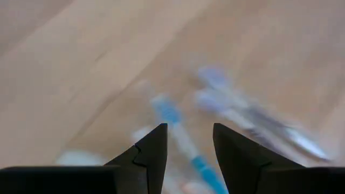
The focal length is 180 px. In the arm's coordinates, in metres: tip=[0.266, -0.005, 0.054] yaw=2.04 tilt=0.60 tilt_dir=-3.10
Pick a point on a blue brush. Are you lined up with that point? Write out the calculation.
Blue brush: pixel (181, 137)
Spot straight below the gripper: (167, 130)
Gap right in the picture ≈ 0.013 m
Gap up in the picture ≈ -0.007 m
Picture right, in the arm's axes = (cos(yaw), sin(yaw)) = (cos(2.04), sin(2.04)) = (-0.452, 0.892)
Picture up, in the arm's axes = (-sin(yaw), cos(yaw)) = (-0.892, -0.452)
Move = gap right * picture right + gap up * picture up = 0.013 * (-0.452, 0.892) + (-0.007) * (-0.892, -0.452) = (0.000, 0.015) m
Goal = tip + move = (0.266, -0.005) + (0.000, 0.015) = (0.266, 0.010) m
Length of the move = sqrt(0.000^2 + 0.015^2) = 0.015 m
Lined up (within 0.02 m)? 0.015 < 0.02, so yes
